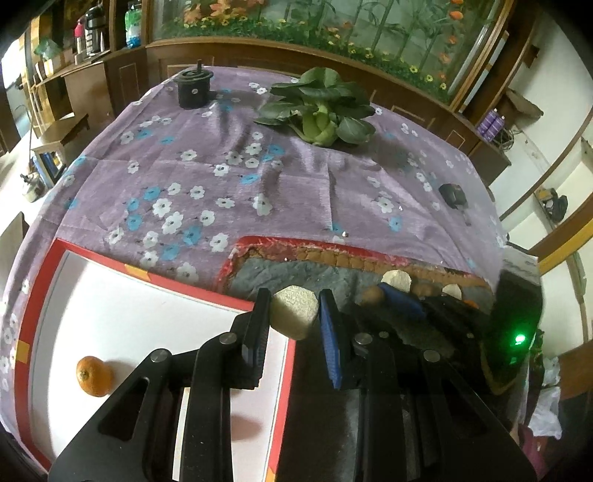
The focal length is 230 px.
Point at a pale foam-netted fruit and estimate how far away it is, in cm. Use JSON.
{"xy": [293, 312], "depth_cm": 11.3}
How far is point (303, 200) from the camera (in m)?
0.266
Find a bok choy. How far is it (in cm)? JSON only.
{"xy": [321, 108], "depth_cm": 28.0}
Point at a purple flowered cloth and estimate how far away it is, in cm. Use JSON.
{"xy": [297, 193], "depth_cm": 27.0}
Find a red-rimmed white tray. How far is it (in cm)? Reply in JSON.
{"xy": [155, 279], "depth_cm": 15.7}
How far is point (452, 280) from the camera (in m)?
0.248
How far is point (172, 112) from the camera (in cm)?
31.2
